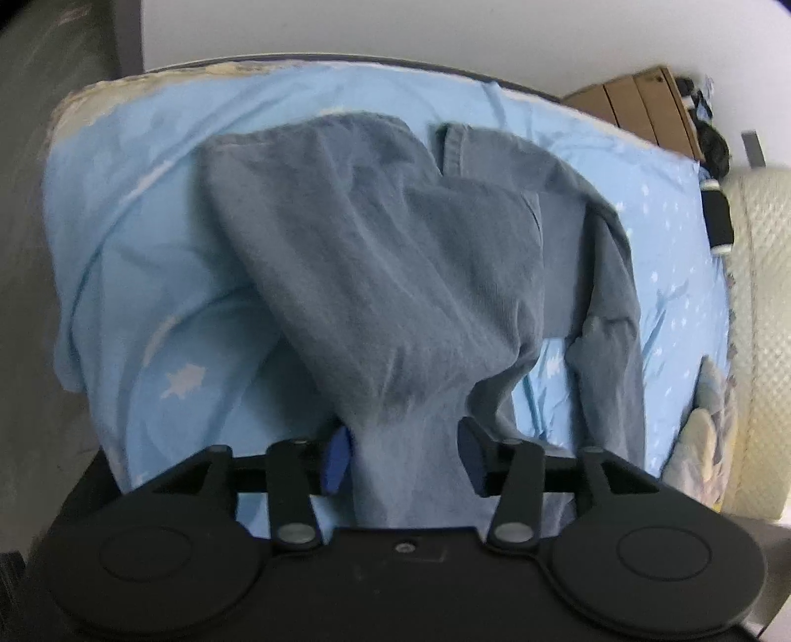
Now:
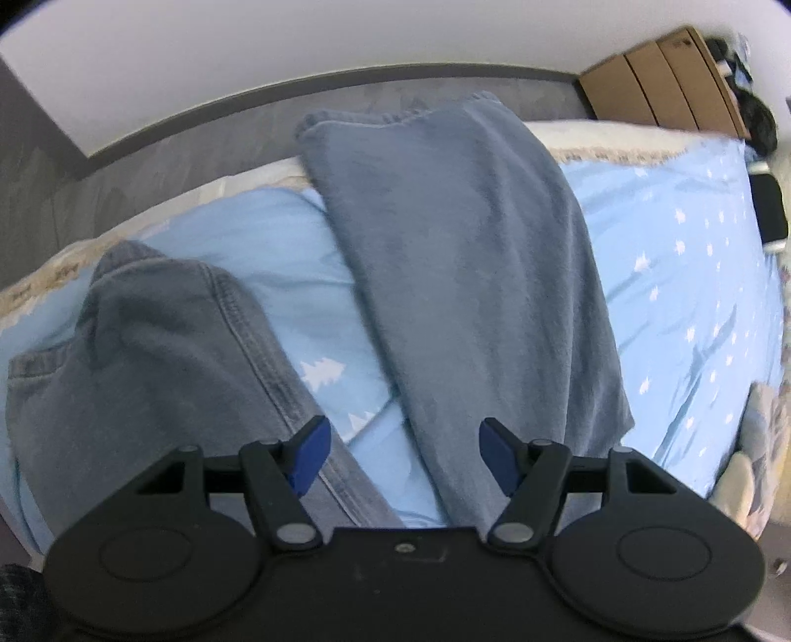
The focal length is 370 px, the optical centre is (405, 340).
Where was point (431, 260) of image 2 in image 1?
[514, 139]
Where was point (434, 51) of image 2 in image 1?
[451, 55]
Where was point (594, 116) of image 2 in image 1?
hidden
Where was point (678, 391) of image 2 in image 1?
[648, 318]
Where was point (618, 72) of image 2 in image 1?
[596, 98]
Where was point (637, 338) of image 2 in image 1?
hidden
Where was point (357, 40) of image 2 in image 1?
[398, 32]
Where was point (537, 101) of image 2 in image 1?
hidden
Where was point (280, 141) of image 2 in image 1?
hidden
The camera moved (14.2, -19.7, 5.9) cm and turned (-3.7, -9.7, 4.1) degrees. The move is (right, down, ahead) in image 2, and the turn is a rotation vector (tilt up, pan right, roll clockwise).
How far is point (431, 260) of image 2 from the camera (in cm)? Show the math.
Same point in image 1: (514, 139)
Lens distortion: too large to triangulate
Depth ≈ 25.3 cm
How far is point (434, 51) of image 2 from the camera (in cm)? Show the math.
Same point in image 1: (451, 55)
Lens distortion: too large to triangulate
Depth ≈ 72.1 cm
